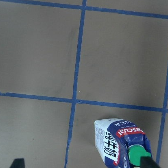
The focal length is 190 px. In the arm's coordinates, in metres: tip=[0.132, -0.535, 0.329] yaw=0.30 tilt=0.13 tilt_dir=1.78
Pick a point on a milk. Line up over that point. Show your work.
Milk: pixel (117, 148)
Spot straight below the gripper: (70, 117)
Error right in the image ≈ 0.082 m
Error up in the image ≈ -0.042 m
Image right, in the arm's axes = (cos(yaw), sin(yaw)) = (cos(0.30), sin(0.30)) = (0.955, 0.296)
Image up, in the arm's axes = (-sin(yaw), cos(yaw)) = (-0.296, 0.955)
Move = error right * image right + error up * image up = 0.082 * (0.955, 0.296) + (-0.042) * (-0.296, 0.955) = (0.091, -0.016) m
Target = tip + move = (0.132, -0.535) + (0.091, -0.016) = (0.223, -0.551) m
Length of the move = sqrt(0.091^2 + (-0.016)^2) = 0.092 m
Lined up before the move (within 0.02 m)? 0.092 >= 0.02, so no
